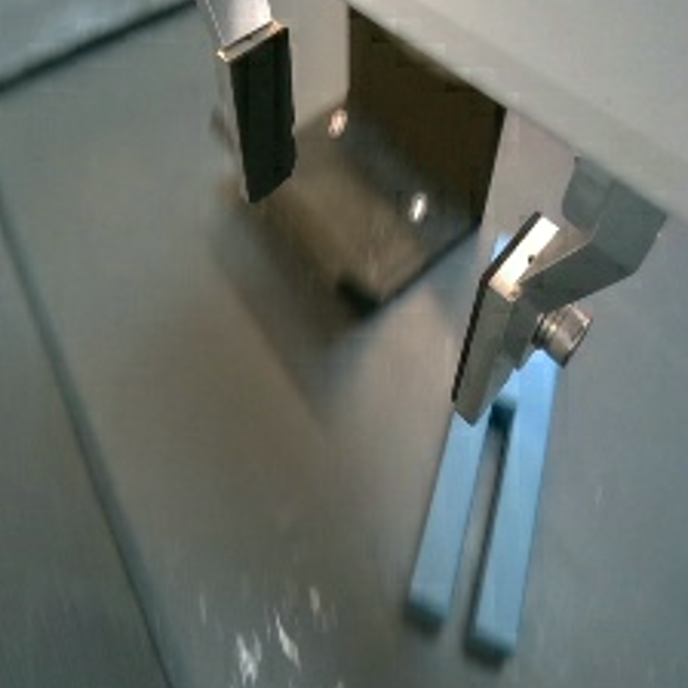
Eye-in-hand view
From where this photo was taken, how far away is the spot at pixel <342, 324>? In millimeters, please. roughly 250 mm
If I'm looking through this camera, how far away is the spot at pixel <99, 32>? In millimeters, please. roughly 374 mm
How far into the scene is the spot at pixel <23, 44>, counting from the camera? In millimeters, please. roughly 354 mm
